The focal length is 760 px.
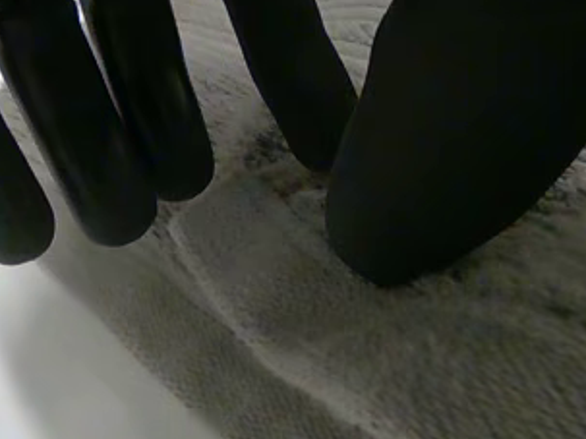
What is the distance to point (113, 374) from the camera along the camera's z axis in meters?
0.14

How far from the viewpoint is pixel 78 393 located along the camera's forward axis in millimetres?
142

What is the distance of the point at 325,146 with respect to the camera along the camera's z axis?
15.7 centimetres

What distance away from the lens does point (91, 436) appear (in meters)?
0.13

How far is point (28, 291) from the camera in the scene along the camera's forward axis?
17.5 cm

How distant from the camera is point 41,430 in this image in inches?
5.46

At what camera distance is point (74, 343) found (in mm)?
153
